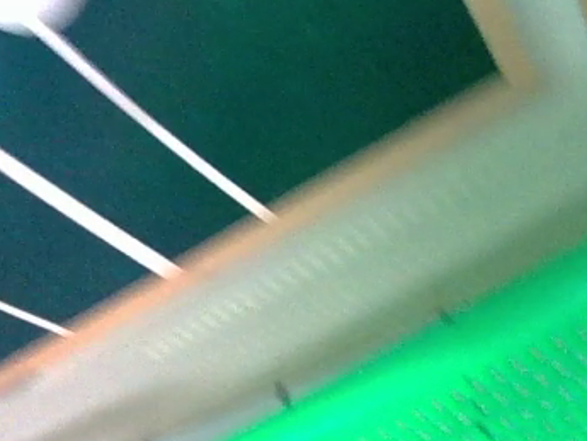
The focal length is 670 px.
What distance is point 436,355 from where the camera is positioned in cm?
21.8

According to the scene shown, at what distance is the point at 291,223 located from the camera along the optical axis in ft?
0.98

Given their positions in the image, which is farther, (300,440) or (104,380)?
(104,380)

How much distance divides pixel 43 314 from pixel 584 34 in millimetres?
262

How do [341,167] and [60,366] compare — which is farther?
[60,366]

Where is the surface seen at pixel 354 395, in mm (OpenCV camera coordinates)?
(21, 59, 226)

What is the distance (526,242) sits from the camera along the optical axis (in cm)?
32.0

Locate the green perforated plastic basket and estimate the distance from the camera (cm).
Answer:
(569,419), 23.2 cm

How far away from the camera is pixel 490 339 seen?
0.21 metres

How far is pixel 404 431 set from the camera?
0.23 m

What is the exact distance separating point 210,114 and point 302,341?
146mm

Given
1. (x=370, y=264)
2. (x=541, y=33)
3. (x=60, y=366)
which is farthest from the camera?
(x=60, y=366)

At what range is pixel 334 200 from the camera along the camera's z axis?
0.960 ft

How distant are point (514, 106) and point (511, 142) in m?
0.02

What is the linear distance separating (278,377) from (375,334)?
6.0cm

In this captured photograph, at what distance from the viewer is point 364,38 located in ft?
0.80

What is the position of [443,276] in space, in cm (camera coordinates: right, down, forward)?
(7.2, 2.7, 33.1)

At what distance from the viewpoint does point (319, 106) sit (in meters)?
0.26
